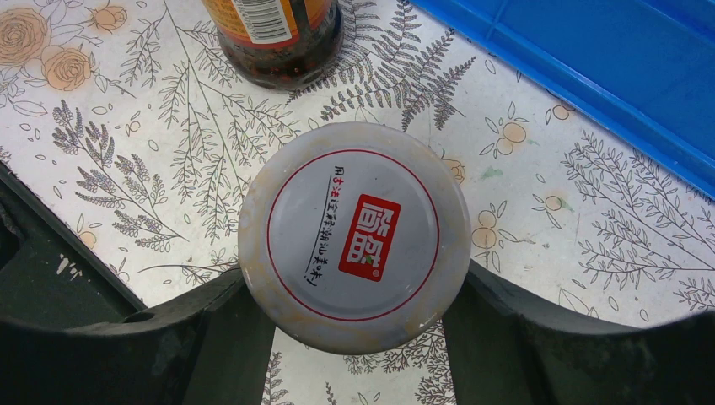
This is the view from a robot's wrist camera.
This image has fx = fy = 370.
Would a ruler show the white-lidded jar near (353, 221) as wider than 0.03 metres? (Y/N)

Y

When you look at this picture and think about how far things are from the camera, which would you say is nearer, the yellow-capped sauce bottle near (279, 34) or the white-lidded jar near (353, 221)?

The white-lidded jar

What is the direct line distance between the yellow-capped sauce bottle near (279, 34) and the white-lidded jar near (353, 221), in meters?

Roughly 0.113 metres

